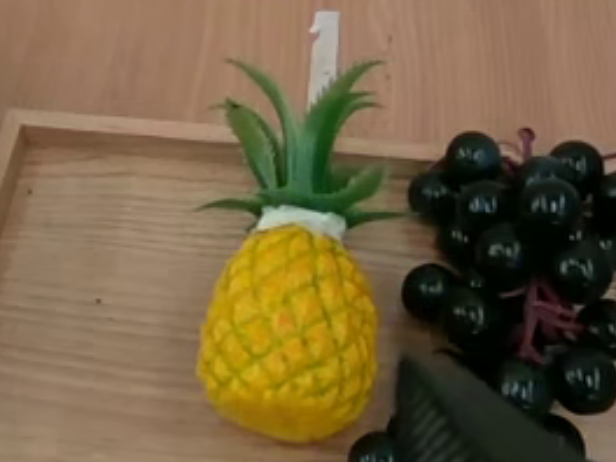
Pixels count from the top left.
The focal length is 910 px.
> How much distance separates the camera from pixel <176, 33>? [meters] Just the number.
0.420
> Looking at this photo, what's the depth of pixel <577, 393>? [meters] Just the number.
0.290
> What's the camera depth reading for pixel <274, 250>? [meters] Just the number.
0.290
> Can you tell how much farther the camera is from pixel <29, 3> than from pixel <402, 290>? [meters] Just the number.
0.097
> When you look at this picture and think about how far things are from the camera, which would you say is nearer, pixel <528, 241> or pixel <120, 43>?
pixel <528, 241>
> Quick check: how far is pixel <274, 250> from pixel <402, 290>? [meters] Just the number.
0.061
